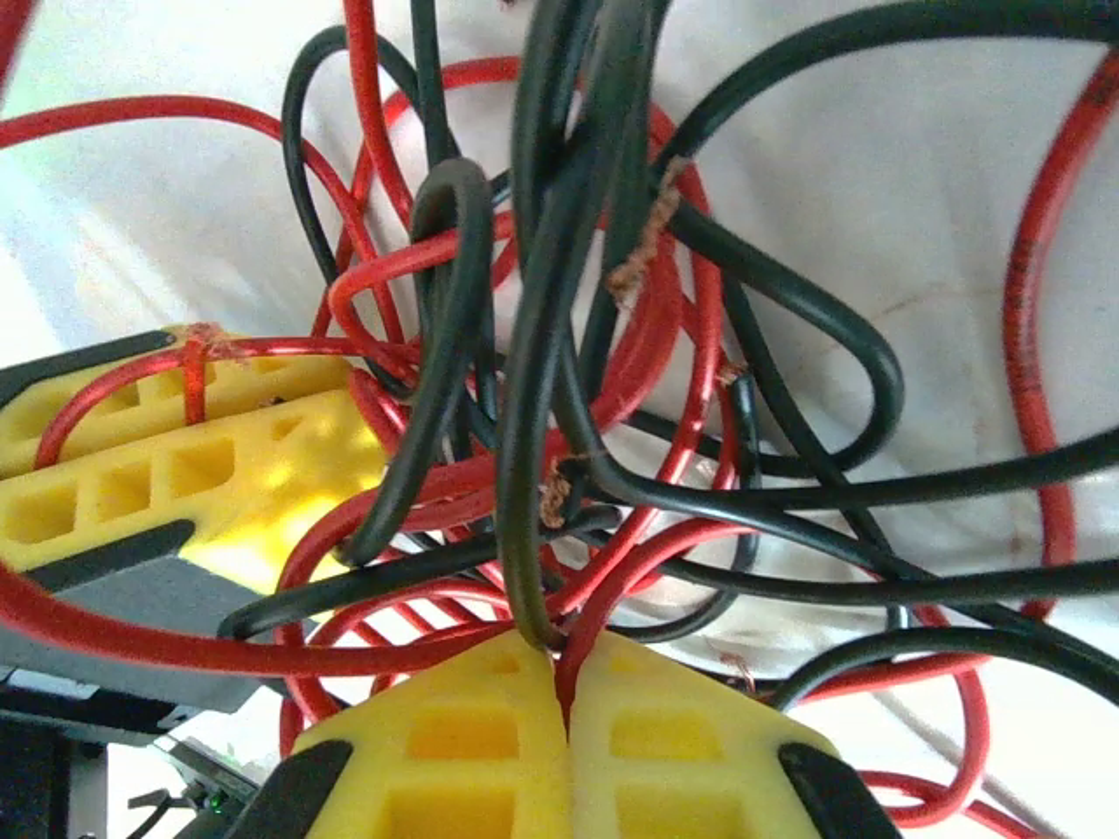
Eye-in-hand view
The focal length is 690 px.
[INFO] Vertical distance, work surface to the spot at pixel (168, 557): 2.3 inches.
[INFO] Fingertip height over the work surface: 1.4 inches.
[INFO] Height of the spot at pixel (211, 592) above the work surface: 2.1 inches.
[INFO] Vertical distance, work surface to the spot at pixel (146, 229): 0.0 inches.
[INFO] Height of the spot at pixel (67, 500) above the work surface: 2.4 inches.
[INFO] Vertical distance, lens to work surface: 3.4 inches.
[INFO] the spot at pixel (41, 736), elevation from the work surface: 3.1 inches.
